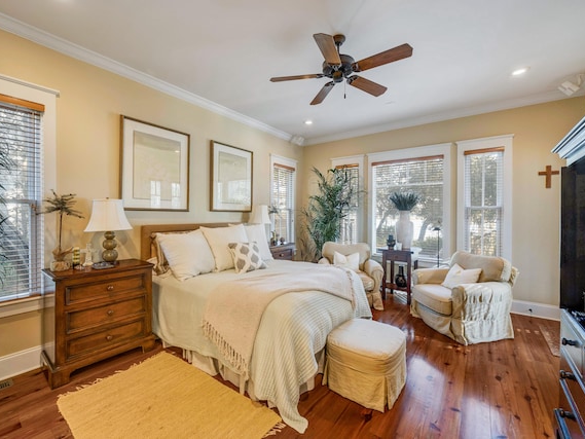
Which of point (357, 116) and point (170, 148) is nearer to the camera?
point (170, 148)

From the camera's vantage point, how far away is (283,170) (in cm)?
517

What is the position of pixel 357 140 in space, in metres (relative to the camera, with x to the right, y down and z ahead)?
(1.22, -1.51, 5.02)

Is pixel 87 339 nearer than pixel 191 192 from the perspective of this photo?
Yes

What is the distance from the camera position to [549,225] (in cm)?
351

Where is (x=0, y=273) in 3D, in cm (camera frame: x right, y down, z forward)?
(-239, 45, 206)

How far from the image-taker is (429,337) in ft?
9.62

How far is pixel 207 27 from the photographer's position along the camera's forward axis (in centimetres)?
218

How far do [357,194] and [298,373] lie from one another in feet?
12.3

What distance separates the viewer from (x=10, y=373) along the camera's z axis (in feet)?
6.83

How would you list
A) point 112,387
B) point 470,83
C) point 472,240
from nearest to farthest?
1. point 112,387
2. point 470,83
3. point 472,240

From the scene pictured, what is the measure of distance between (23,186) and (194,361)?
2114 millimetres

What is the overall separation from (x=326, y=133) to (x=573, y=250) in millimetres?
4211

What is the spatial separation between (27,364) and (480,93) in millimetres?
5651

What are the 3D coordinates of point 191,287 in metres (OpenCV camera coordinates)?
(-0.94, 0.63, 2.40)

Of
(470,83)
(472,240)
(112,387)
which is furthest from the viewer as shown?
(472,240)

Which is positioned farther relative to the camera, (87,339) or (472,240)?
(472,240)

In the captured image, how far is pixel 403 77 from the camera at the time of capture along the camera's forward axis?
3045 millimetres

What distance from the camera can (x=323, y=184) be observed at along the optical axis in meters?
5.04

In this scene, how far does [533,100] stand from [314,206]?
3.53 metres

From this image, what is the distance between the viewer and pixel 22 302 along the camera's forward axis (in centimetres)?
213

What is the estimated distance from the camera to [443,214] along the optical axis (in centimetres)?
418

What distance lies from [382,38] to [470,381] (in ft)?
9.80
